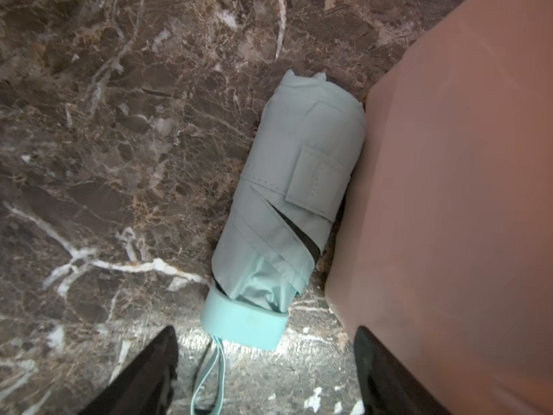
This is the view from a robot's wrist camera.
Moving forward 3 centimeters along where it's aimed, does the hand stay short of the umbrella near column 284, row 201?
Yes

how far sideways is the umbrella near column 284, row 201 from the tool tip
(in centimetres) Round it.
right by 1

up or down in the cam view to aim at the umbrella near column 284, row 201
up

